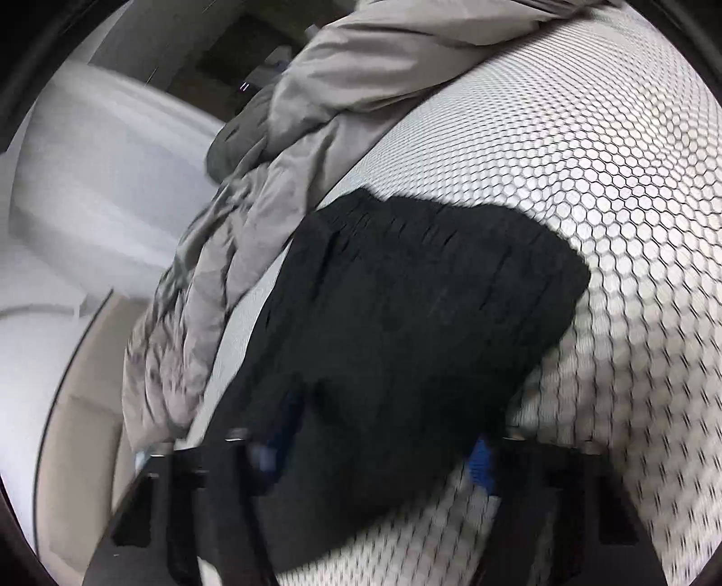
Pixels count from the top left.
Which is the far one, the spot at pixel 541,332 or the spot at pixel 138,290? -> the spot at pixel 138,290
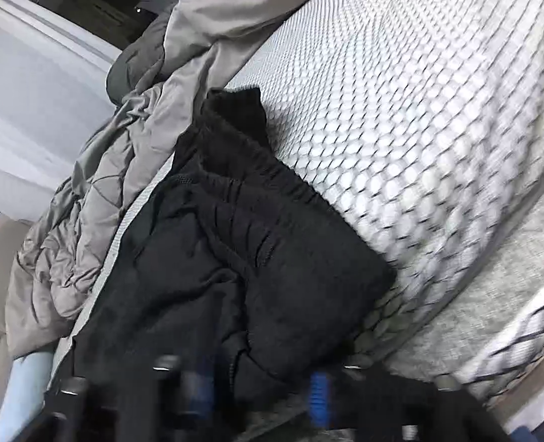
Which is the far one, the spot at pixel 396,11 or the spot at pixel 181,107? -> the spot at pixel 181,107
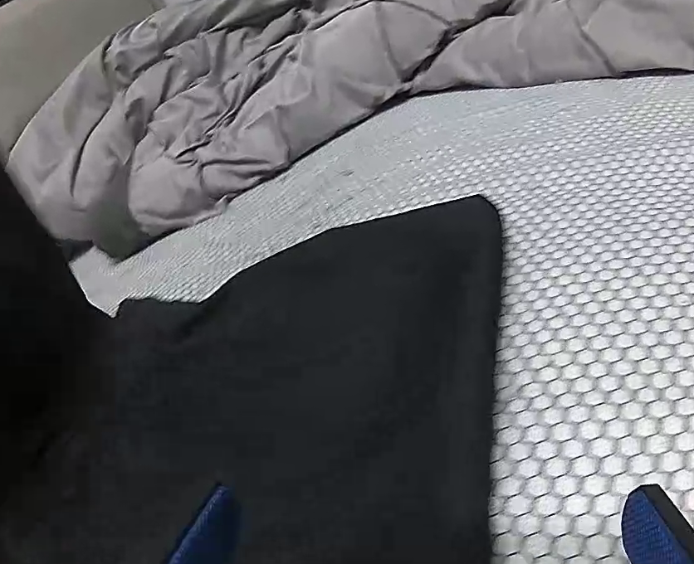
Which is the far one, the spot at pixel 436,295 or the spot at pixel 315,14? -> the spot at pixel 315,14
